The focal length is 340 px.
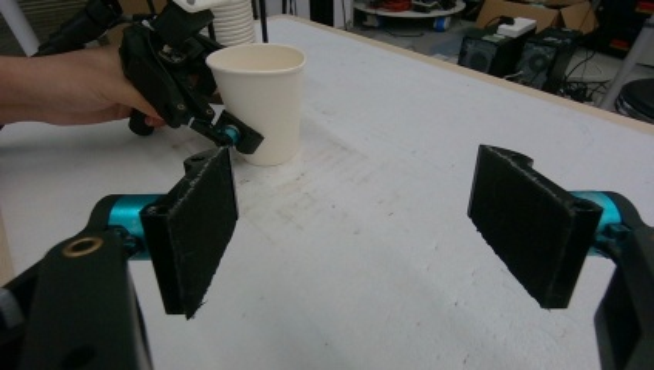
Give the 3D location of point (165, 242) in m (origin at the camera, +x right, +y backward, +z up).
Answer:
(-0.034, -0.071, -0.012)

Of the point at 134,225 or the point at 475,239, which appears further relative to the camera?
the point at 475,239

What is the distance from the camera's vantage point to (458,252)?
230 mm

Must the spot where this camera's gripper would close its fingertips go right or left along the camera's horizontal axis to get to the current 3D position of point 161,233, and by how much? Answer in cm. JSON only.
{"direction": "left", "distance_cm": 4.3}

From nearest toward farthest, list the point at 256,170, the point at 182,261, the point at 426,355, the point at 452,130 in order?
the point at 182,261 < the point at 426,355 < the point at 256,170 < the point at 452,130

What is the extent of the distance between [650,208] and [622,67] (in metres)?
1.57

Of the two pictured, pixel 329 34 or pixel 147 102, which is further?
pixel 329 34

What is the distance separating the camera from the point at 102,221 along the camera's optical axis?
0.254 ft

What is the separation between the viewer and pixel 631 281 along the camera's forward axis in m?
0.06

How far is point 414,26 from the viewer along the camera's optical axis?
2876 millimetres

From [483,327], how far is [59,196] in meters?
0.34

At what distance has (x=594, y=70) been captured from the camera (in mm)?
1976

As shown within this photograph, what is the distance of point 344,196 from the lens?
274mm

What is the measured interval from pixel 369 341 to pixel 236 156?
8.13 inches

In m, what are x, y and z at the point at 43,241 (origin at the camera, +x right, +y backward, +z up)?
(-0.208, -0.244, -0.042)

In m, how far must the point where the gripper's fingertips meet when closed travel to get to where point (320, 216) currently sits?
0.15

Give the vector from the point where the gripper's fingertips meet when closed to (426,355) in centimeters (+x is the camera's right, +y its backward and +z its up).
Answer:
(4.4, -6.6, -8.5)

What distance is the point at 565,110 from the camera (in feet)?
1.23

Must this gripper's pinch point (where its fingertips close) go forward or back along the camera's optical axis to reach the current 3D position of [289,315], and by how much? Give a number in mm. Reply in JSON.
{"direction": "forward", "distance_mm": 84}

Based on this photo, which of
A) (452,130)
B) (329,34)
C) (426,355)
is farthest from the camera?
(329,34)

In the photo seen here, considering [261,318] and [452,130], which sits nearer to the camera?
[261,318]

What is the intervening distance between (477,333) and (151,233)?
183 millimetres

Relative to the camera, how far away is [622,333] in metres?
0.07

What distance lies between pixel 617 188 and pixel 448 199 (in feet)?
0.47

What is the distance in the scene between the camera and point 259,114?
0.877 feet

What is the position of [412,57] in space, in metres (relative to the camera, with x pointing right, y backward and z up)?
(0.131, -0.509, 0.193)

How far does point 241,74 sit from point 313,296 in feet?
0.54
